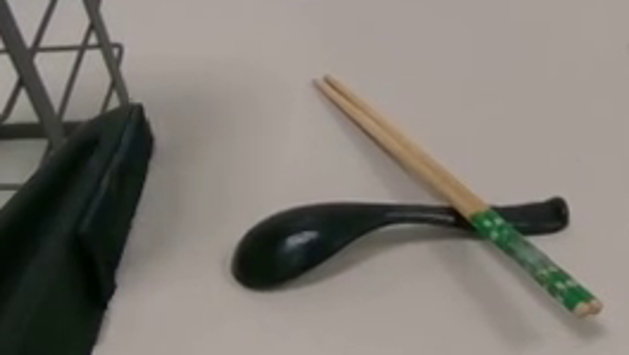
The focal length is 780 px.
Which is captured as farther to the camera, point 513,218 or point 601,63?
point 601,63

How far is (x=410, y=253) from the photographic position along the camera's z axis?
1.232 ft

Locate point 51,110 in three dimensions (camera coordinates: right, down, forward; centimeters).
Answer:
(-10.0, -2.6, 31.3)

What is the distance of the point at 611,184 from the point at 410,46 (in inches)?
6.68

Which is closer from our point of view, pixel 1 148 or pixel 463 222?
pixel 463 222

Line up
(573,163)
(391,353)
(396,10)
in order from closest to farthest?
(391,353)
(573,163)
(396,10)

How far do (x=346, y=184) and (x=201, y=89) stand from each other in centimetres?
12.7

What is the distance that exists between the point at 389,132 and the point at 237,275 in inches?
4.73

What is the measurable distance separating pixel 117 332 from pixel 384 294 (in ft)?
0.394

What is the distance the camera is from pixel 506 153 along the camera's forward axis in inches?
16.69

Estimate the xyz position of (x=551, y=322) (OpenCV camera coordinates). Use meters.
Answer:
(0.105, 0.065, 0.339)

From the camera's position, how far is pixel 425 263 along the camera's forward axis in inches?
14.60

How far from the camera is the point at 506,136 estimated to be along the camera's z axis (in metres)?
0.434

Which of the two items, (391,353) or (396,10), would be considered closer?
(391,353)

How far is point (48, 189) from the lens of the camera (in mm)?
108

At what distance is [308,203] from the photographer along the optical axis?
0.407 metres

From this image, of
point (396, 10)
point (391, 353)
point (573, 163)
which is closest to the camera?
point (391, 353)

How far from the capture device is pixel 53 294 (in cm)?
9.5

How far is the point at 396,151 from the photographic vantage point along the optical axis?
0.418 m

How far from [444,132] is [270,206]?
0.360 ft

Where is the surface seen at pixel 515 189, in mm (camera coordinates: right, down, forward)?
(105, 6, 402)

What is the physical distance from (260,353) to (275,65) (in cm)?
21.9

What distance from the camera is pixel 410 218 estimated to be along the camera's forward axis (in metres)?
0.365
